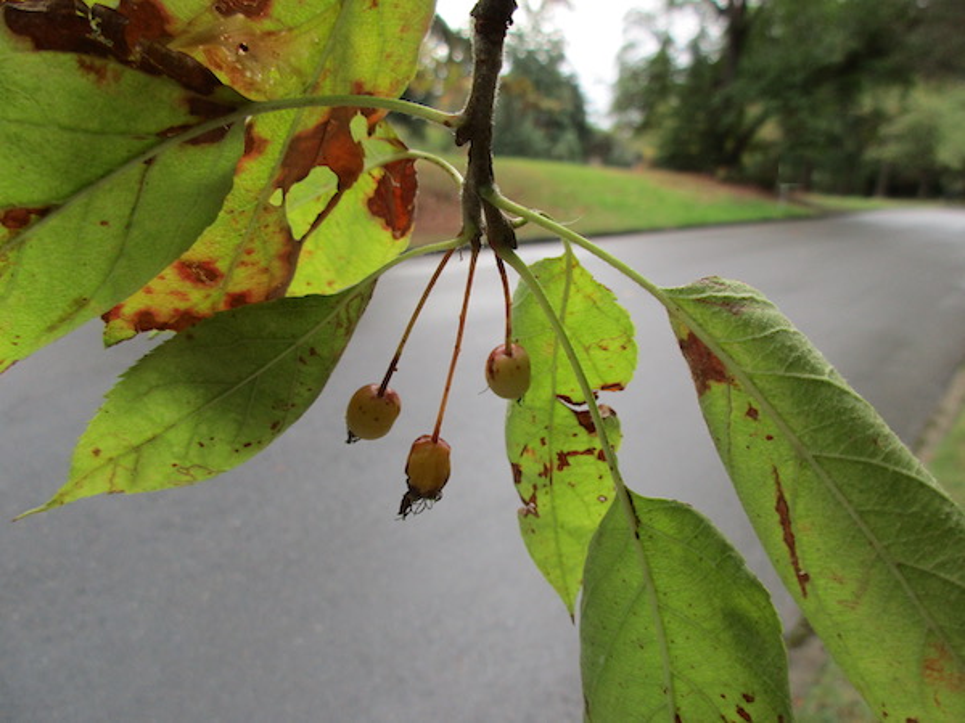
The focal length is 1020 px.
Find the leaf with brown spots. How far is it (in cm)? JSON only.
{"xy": [565, 420], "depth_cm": 19.8}
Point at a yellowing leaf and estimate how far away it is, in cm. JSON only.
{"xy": [211, 397], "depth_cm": 16.0}
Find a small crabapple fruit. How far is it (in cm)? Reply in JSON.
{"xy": [425, 474], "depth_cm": 18.9}
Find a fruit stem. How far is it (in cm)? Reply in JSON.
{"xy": [457, 341], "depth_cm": 18.7}
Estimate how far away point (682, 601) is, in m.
0.168
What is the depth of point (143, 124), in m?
0.142
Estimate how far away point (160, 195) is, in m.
0.145
